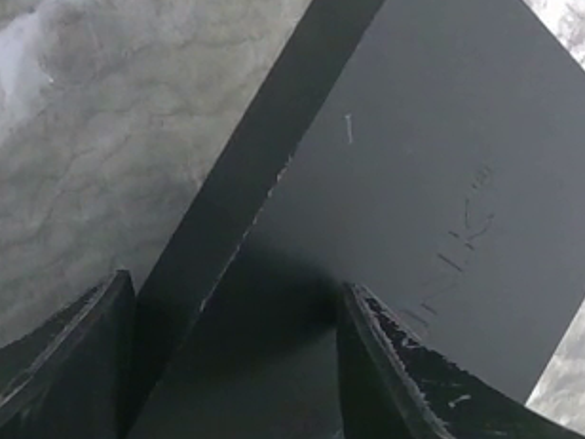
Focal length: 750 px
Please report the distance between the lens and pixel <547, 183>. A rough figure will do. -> The camera is 17 cm from pixel <547, 183>.
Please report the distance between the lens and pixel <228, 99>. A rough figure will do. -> The camera is 16 cm from pixel <228, 99>.
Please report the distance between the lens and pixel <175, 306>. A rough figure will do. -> The camera is 14 cm from pixel <175, 306>.
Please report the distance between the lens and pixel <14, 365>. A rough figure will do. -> The camera is 10 cm from pixel <14, 365>.
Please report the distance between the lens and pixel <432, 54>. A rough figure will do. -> The camera is 15 cm from pixel <432, 54>.
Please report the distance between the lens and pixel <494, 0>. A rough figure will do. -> The camera is 15 cm from pixel <494, 0>.
